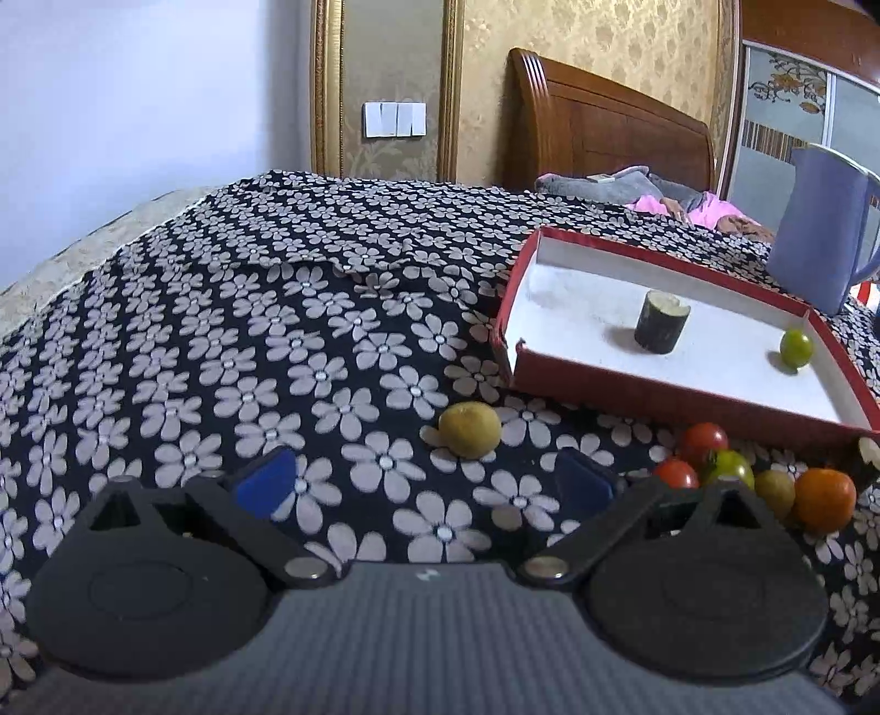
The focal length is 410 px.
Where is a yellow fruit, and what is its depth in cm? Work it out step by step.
Pixel: (469, 429)
Edges: (436, 430), (501, 430)
Size in the image = 501 - 436 = 65 px
Physical size ≈ 3.0 cm
Distance = focal length · physical size / size in the image = 410 · 3.0 / 65 = 18.9 cm
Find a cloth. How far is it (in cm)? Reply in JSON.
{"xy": [219, 309], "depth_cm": 28.5}
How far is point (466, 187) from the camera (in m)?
0.611
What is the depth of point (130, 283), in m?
0.317
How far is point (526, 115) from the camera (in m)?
1.055
